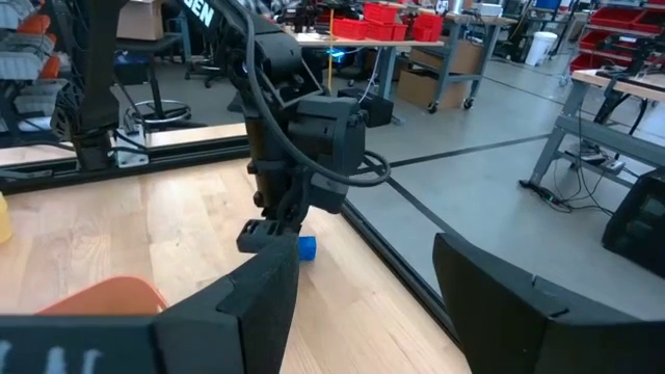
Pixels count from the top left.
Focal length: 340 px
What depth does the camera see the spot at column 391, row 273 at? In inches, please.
18.9 inches.

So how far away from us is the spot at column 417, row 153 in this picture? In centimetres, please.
274.8 centimetres.

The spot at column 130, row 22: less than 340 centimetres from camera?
Yes.

